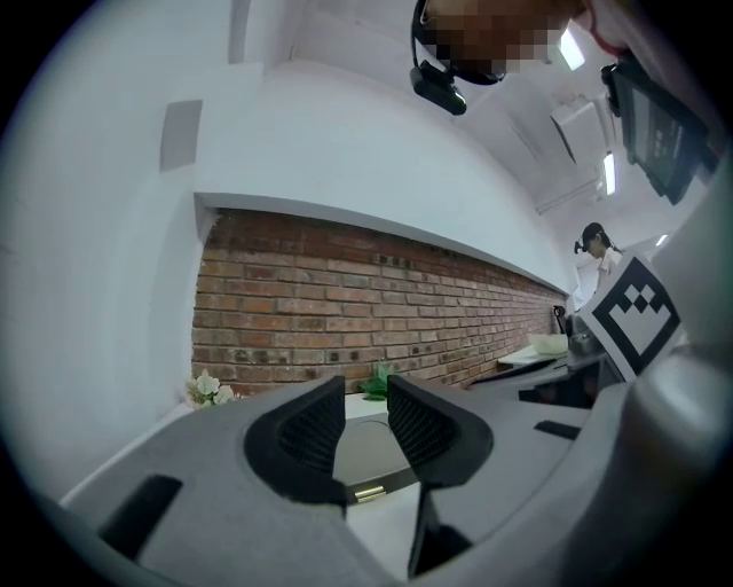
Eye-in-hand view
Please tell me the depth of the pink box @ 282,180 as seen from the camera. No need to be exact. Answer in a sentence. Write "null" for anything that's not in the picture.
null
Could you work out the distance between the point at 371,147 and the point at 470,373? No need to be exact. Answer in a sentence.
I'd say 1336 mm.
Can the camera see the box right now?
yes
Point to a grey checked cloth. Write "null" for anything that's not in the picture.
null
